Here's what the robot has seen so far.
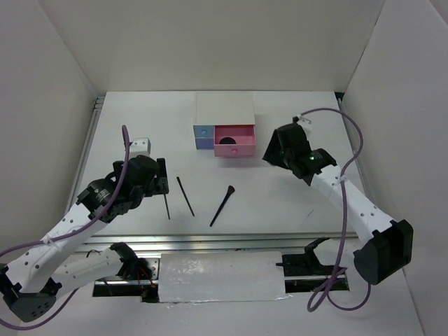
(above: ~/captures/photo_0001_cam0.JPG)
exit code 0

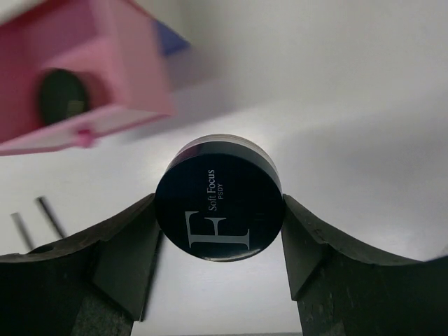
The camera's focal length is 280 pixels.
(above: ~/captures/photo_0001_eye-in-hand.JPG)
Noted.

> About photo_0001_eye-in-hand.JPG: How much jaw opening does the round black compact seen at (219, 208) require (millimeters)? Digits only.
61
